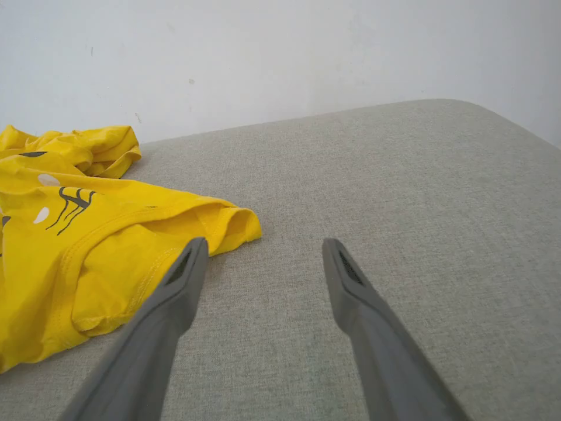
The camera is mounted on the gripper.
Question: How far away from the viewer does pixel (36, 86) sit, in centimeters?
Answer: 49.2 centimeters

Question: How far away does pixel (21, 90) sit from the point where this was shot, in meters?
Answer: 0.494 meters

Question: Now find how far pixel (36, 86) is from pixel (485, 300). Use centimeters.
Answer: 71.0 centimeters

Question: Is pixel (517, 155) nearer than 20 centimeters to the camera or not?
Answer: no

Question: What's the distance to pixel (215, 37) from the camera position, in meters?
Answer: 0.472 meters

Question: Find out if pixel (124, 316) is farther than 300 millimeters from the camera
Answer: no

